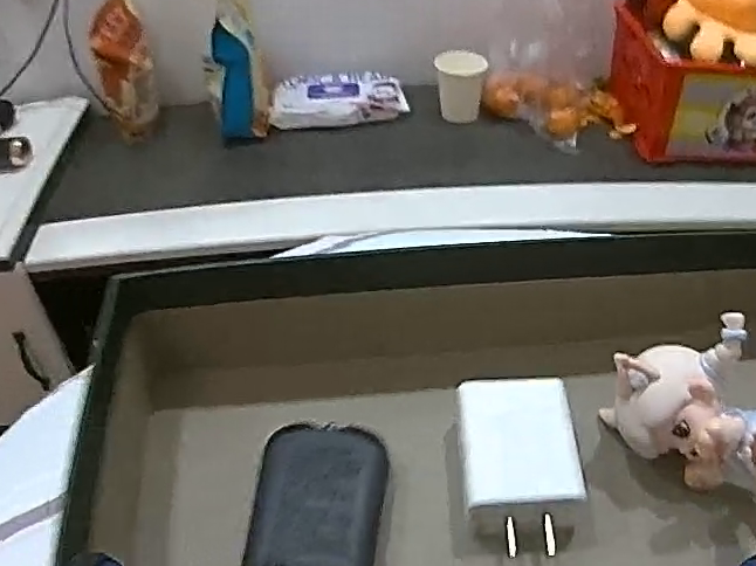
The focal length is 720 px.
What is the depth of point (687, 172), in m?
0.933
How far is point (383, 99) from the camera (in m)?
0.993
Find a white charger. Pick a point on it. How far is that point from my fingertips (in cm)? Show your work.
Where the fingertips would meet: pixel (423, 537), depth ≈ 13.1 cm
White charger: pixel (523, 475), depth ≈ 23.3 cm
Forward = object depth - fingertip depth = 23.3 - 13.1 = 10.2 cm
Right of the fingertips ≈ 3.3 cm
Down from the fingertips ≈ 0.6 cm
Total distance = √(forward² + right² + down²) = √(10.2² + 3.3² + 0.6²) = 10.7 cm
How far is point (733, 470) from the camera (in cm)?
24.5
